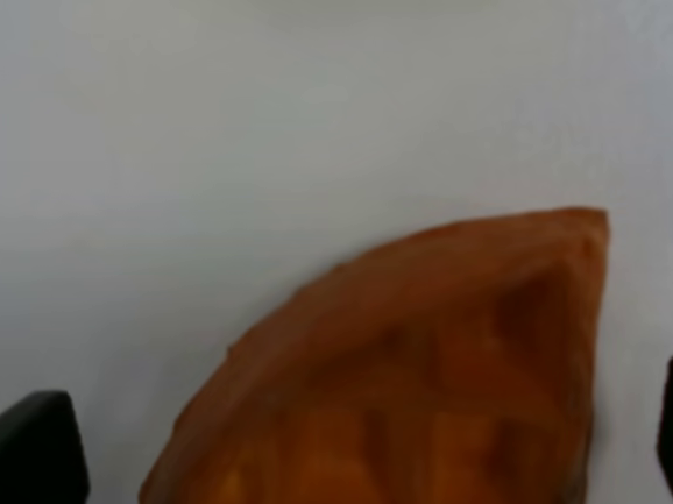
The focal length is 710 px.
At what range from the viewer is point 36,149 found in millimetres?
150

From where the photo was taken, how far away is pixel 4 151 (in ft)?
0.496

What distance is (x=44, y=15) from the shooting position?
0.487 feet

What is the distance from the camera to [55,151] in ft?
0.493

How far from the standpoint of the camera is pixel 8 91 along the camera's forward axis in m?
0.150

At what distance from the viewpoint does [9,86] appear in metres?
0.150

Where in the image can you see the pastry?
[422,360]

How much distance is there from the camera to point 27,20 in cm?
14.9

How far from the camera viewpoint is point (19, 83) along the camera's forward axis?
0.150m
